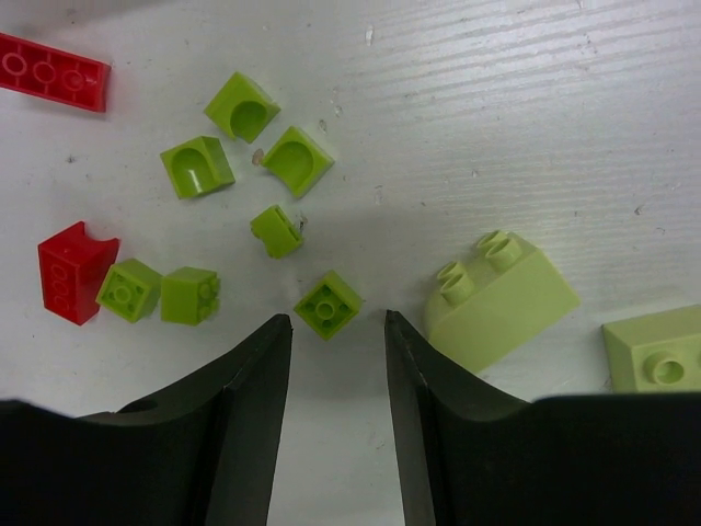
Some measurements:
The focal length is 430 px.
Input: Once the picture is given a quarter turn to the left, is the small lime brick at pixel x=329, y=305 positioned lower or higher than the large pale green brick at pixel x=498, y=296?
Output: lower
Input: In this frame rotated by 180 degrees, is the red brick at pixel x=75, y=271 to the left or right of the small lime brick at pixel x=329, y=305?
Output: right
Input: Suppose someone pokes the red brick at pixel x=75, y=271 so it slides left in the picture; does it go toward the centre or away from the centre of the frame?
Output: away from the centre
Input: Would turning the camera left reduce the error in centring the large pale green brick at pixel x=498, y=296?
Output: no
